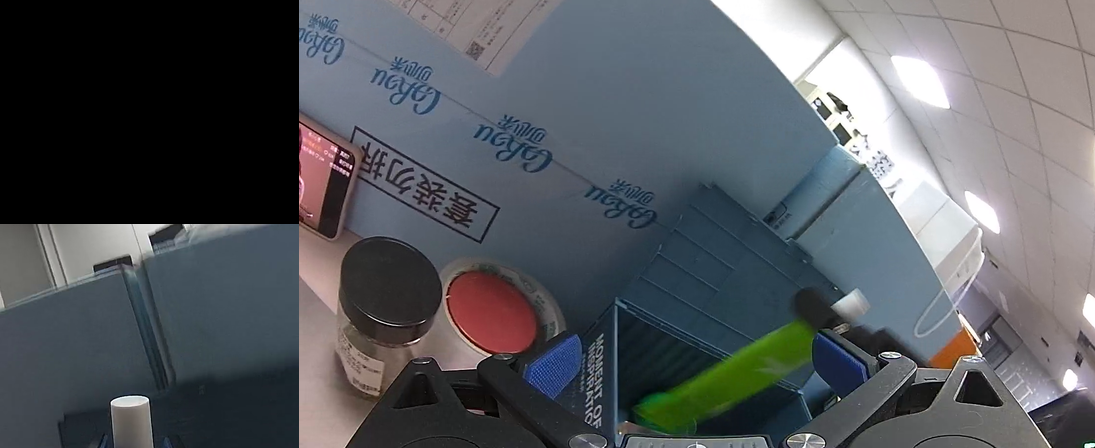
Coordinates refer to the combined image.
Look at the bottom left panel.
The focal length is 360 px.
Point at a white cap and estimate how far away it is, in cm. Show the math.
Position in the image: (131, 429)
Edges: (112, 431), (152, 428)
Apparent size = sqrt((152 - 112)^2 + (431 - 428)^2) = 40 px
Physical size ≈ 1.4 cm
Depth = focal length * physical size / apparent size = 360 * 1.4 / 40 = 12.6 cm
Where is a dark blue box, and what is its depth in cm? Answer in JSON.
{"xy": [267, 413], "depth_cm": 20.5}
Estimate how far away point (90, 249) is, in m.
3.96
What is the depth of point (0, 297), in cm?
312.5
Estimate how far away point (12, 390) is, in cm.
28.2
